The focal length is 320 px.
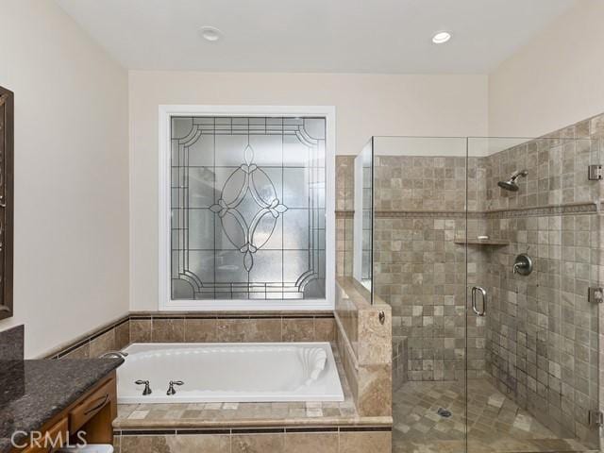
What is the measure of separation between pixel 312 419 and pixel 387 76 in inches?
97.3

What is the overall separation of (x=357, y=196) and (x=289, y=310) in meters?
1.06

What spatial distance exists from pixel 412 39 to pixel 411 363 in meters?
2.19

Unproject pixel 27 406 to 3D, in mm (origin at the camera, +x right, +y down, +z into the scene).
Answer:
(-951, 624, 1115)

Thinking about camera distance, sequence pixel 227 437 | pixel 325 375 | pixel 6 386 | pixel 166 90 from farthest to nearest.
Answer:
pixel 166 90 > pixel 325 375 > pixel 227 437 > pixel 6 386

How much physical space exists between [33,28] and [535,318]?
3.20m

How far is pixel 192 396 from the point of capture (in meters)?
1.79

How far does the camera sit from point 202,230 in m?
2.62

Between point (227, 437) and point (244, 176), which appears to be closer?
point (227, 437)

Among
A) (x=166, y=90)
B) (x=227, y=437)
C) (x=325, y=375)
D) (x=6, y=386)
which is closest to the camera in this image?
(x=6, y=386)

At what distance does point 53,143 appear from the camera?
69.2 inches

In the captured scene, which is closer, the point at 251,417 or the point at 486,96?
the point at 251,417

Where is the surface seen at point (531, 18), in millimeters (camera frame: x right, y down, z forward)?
(1368, -1238, 1913)

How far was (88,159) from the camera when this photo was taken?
2.06 metres

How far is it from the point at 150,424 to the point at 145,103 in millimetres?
2233

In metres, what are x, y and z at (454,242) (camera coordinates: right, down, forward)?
(1.03, 0.11, 2.18)

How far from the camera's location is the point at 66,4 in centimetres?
180

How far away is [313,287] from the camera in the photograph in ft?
8.68

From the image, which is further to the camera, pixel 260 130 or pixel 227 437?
pixel 260 130

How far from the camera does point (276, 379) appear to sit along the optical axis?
233cm

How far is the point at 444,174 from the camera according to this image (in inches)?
87.5

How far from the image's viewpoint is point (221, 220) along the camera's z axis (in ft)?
8.59

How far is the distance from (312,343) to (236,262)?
886mm
